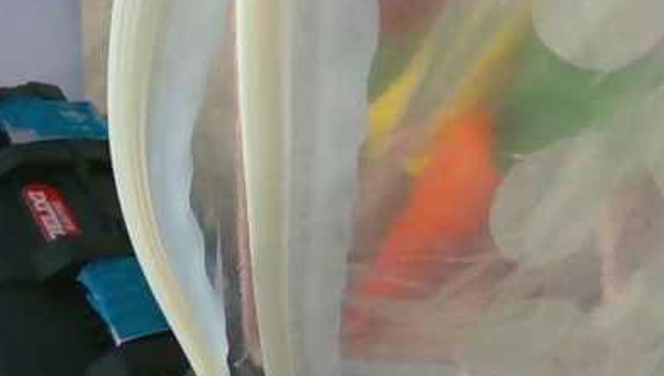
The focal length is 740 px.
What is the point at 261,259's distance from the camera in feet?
0.383

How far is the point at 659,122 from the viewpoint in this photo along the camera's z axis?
28.2cm

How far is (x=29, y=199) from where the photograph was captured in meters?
0.480

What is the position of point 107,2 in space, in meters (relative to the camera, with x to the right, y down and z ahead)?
(-0.238, -0.196, 0.754)

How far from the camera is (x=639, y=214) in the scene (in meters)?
0.289

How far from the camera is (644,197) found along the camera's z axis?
28.8 cm

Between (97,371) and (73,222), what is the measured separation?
14.3 centimetres

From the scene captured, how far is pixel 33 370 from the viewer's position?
1.167 feet

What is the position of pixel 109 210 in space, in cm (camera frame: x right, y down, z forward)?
(-15.0, 1.5, 47.7)

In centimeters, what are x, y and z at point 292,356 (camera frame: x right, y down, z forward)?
(-0.7, 2.8, 12.2)

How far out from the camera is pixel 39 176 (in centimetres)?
50.2

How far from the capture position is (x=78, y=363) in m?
0.365

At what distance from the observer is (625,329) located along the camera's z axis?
0.299 m
